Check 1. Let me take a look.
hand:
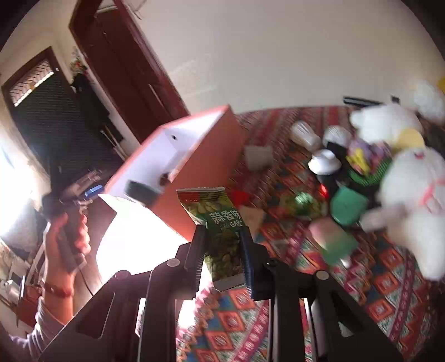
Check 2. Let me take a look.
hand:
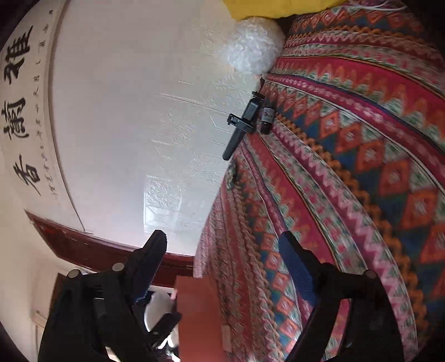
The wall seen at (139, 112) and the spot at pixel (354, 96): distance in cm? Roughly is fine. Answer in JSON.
{"estimate_cm": 60}
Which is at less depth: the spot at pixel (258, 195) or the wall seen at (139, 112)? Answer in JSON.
{"estimate": "spot at pixel (258, 195)"}
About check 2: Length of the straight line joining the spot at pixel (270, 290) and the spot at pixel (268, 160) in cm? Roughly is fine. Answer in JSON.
{"estimate_cm": 24}
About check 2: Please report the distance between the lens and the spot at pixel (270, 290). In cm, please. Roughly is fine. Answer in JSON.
{"estimate_cm": 23}
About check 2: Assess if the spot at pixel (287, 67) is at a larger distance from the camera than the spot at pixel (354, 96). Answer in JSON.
{"estimate": true}
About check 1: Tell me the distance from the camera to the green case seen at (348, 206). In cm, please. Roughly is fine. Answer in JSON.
{"estimate_cm": 20}
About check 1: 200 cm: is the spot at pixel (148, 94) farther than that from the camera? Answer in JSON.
{"estimate": false}
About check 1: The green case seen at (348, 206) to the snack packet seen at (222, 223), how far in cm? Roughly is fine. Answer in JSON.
{"estimate_cm": 21}
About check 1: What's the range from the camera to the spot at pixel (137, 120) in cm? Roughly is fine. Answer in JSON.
{"estimate_cm": 148}
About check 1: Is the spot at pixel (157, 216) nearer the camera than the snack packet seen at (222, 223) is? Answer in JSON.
{"estimate": false}
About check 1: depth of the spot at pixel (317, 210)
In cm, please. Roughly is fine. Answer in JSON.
{"estimate_cm": 24}
